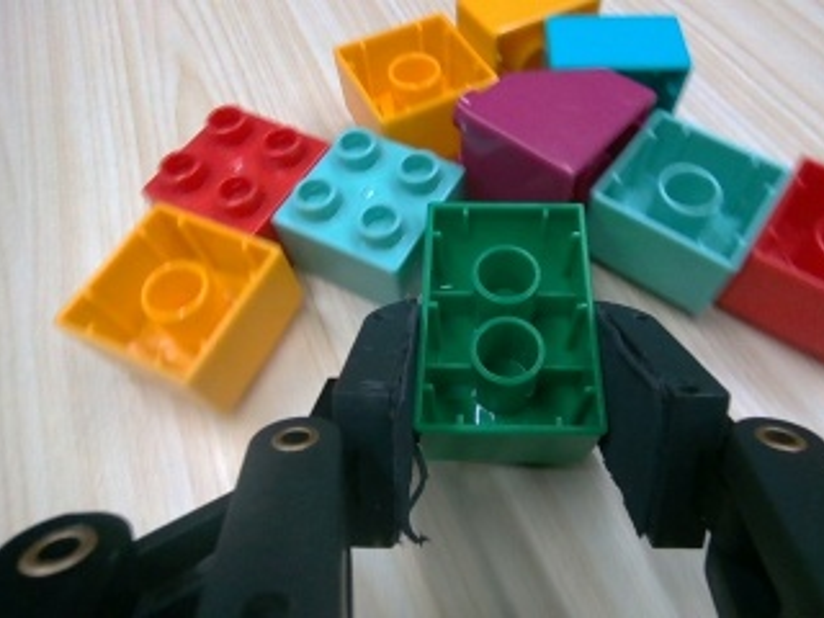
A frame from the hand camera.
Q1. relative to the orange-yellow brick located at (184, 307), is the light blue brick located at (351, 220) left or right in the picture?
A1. right

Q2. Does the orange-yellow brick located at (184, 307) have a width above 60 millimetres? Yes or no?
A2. no

